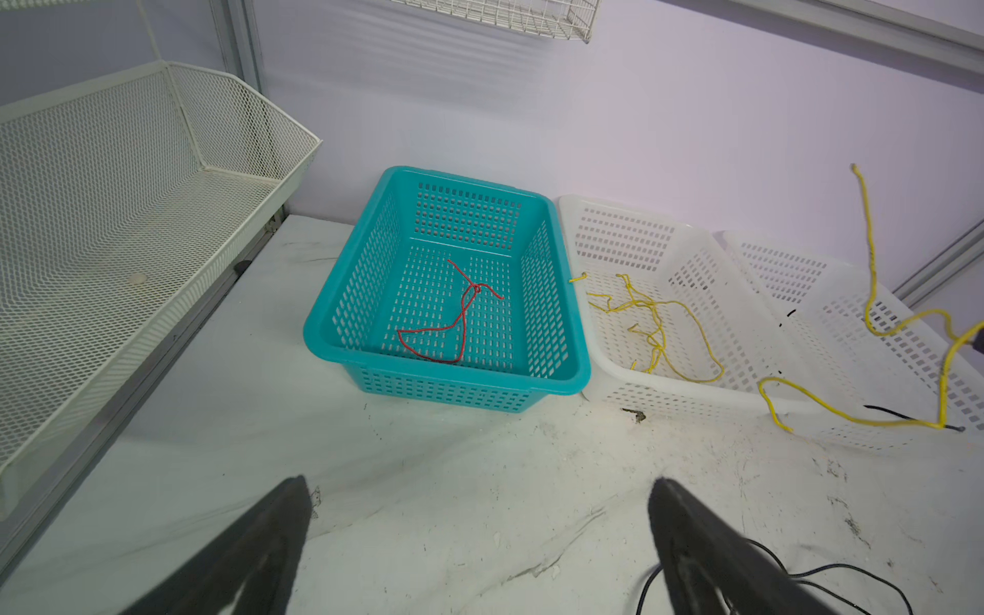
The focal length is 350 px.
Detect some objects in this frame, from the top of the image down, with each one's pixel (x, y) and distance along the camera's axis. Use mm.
1. white plastic basket: [663, 258], 622 mm
2. teal plastic basket: [393, 273], 508 mm
3. white plastic basket: [819, 303], 636 mm

